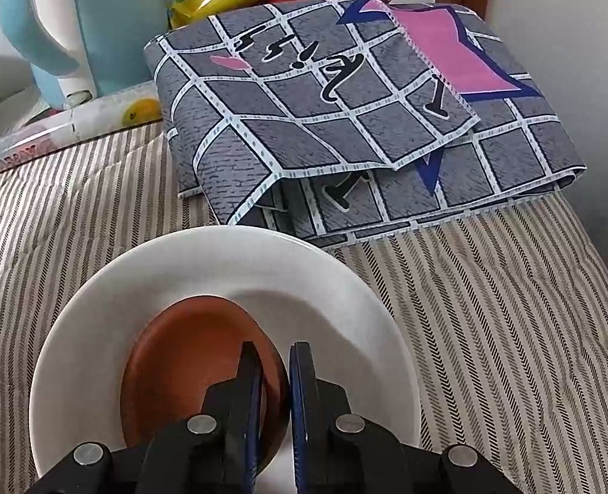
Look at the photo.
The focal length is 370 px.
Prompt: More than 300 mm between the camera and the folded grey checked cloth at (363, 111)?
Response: no

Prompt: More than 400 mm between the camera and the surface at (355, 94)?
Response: no

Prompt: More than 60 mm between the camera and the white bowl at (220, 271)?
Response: yes

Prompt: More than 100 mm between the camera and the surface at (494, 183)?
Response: yes

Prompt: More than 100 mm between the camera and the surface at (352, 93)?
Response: yes

